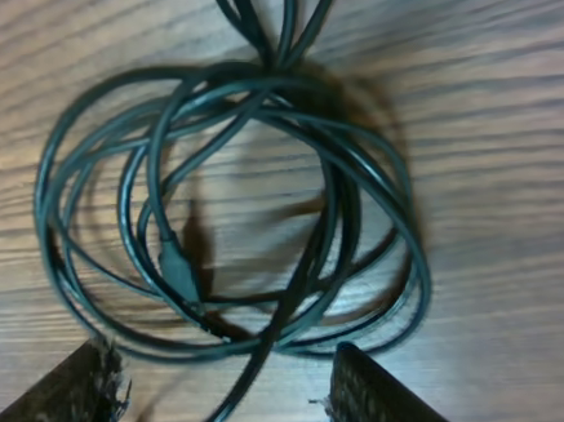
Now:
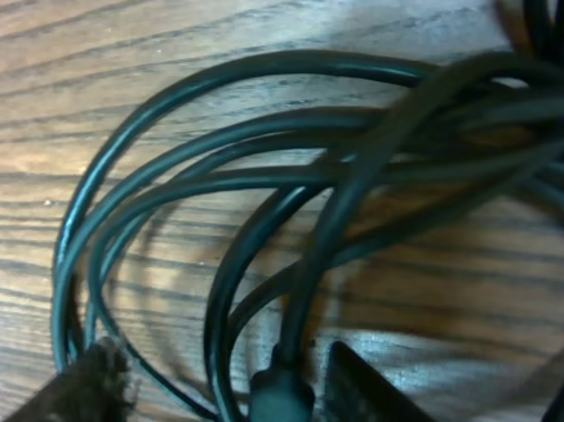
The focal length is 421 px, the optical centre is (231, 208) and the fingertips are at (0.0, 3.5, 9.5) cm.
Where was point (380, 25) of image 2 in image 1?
[181, 44]
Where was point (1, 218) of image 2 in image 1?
out of view
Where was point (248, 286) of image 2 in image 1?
[138, 209]
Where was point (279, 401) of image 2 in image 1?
[172, 263]
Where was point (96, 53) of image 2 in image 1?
[27, 85]
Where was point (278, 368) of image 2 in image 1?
[163, 243]
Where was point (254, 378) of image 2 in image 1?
[158, 256]
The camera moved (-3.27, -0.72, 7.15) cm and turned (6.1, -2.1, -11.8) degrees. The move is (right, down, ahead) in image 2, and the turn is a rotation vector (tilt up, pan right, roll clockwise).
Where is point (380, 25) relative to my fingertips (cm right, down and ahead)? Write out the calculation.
Match in image 1: (181, 44)
Lens distortion: small
Corrected for the turn = (181, 44) rotated by (-6.1, 2.1, 11.8) degrees = (227, 89)
Disparity in x = 227 − 380 = -153 px
Pixels from centre = 227 − 231 = -4 px
Depth = (focal length × move right − pixels from centre × move ahead) / disparity = (421 × (-3.27) − (-4) × 7.15) / (-153) = (-1376.67 − (-28.6)) / (-153) = -1348.07 / (-153) = 8.8 cm
Right of the camera = (x − centre x) × depth / focal length = (380 − 231) × 8.8 / 421 = 3.1 cm
Down from the camera = (y − centre y) × depth / focal length = (25 − 208) × 8.8 / 421 = -3.8 cm
Offset = (right, down, depth) − fingertips = (3.1, -3.8, 8.8) − (0.0, 3.5, 9.5) = (3.1, -7.3, -0.7) cm
Between the fingers? no
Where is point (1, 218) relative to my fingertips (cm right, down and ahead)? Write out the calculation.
Match in image 1: out of view, so can't triangulate
Depth by eye ≈ 13.6 cm
Right of the camera = (x − centre x) × depth / focal length = (1 − 231) × 13.6 / 421 = -7.4 cm
Down from the camera = (y − centre y) × depth / focal length = (218 − 208) × 13.6 / 421 = 0.3 cm
Offset = (right, down, depth) − fingertips = (-7.4, 0.3, 13.6) − (0.0, 3.5, 9.5) = (-7.4, -3.2, 4.1) cm
Between the fingers? no
